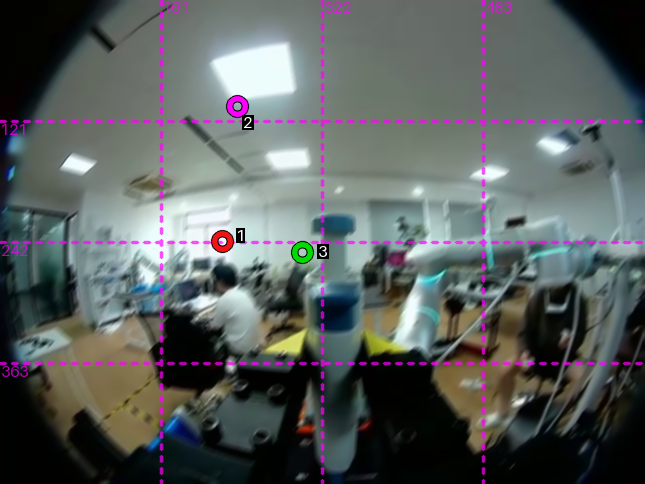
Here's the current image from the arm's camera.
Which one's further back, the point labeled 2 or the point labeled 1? the point labeled 1
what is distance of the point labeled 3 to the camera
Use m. 5.24 m
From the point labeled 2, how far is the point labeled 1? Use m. 4.30 m
